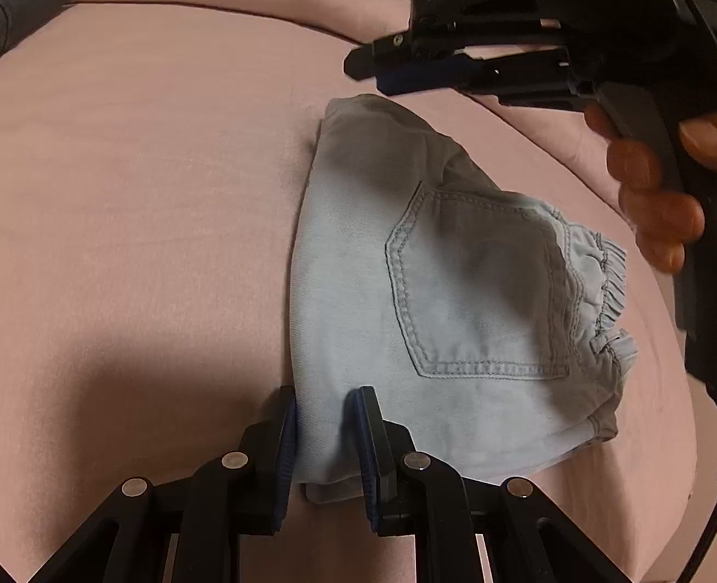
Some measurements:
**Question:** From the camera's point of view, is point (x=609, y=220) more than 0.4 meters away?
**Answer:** Yes

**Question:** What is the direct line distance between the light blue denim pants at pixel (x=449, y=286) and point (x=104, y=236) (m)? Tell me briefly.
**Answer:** Somewhere around 0.147 meters.

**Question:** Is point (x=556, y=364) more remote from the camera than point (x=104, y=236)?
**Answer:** Yes

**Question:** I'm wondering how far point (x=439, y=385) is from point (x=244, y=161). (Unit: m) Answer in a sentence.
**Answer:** I'd say 0.141 meters.

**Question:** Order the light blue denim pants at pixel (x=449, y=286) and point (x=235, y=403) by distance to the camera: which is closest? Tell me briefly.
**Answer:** Looks like point (x=235, y=403).

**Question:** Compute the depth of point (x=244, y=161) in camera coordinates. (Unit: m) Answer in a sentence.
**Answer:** It's 0.160 meters away.

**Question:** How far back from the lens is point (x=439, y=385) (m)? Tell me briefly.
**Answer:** About 0.127 meters.

